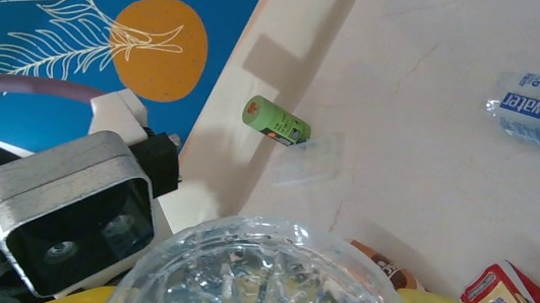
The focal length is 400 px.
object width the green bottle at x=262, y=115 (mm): 47
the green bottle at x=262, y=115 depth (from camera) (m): 0.600
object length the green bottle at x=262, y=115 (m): 0.113
